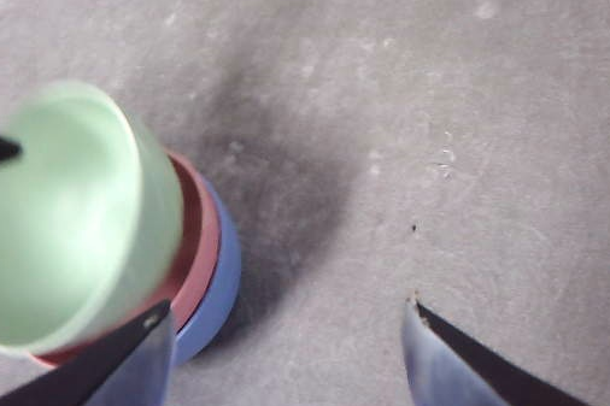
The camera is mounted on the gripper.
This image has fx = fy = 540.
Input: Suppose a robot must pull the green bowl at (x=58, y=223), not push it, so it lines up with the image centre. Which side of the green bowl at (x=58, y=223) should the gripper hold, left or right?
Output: Right
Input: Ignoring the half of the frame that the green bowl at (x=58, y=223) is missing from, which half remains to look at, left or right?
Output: Left
